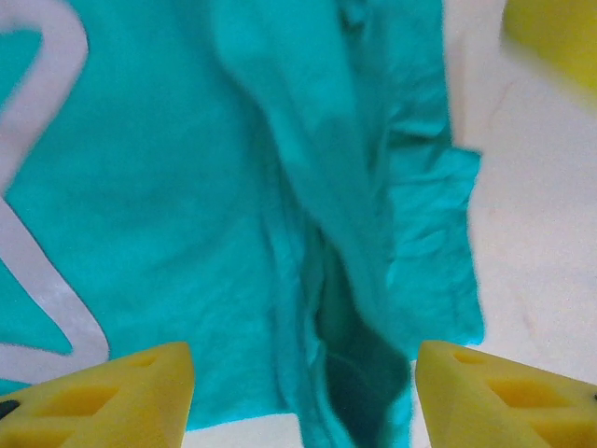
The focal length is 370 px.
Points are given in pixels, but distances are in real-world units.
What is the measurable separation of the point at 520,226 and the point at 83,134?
9.25 inches

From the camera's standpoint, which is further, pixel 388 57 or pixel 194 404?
pixel 388 57

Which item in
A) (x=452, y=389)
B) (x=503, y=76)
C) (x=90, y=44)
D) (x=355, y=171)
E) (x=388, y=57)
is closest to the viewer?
(x=452, y=389)

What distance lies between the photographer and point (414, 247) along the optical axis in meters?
0.192

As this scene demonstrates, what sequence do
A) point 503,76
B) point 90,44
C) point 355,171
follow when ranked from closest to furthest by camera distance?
point 90,44 < point 355,171 < point 503,76

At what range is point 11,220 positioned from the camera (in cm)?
12.4

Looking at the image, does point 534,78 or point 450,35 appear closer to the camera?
point 450,35

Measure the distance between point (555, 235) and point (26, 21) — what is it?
0.948 ft

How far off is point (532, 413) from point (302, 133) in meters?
0.111

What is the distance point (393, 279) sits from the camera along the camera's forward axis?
0.619 ft

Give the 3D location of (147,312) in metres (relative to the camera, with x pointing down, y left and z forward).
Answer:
(0.035, 0.060, 0.145)

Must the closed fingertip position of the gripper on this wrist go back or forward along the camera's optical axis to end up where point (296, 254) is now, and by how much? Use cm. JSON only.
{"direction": "forward", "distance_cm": 6.5}

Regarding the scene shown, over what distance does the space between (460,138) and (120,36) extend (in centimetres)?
17.7

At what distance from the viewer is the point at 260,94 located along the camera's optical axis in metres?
0.135

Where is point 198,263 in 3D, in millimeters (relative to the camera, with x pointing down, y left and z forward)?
(16, 41, 150)

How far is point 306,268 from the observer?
156 millimetres

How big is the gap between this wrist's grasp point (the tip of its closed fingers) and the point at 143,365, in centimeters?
3.8

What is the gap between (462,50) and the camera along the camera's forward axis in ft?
0.687

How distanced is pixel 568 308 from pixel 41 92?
304mm

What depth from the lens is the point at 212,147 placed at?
0.480 feet

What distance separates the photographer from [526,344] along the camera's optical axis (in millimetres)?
227

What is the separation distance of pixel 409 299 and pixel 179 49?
15.6 cm

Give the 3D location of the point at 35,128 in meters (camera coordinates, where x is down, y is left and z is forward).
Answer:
(-0.031, 0.085, 0.118)

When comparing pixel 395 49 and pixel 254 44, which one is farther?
pixel 395 49

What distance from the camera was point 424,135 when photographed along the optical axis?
191mm

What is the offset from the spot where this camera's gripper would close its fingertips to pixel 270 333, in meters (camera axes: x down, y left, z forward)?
(0.014, 0.015, 0.070)

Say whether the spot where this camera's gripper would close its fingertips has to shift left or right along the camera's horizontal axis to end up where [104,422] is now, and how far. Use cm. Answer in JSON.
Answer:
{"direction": "left", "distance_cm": 3.3}
